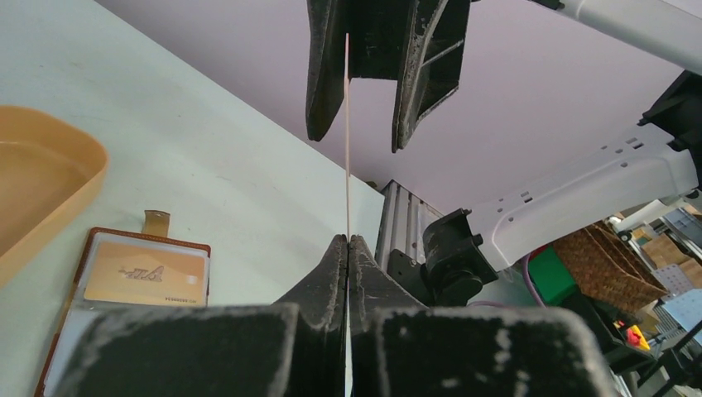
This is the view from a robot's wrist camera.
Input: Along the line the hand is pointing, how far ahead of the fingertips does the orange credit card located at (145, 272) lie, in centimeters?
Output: 6.2 cm.
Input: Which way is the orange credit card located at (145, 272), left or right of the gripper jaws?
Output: Should be left.
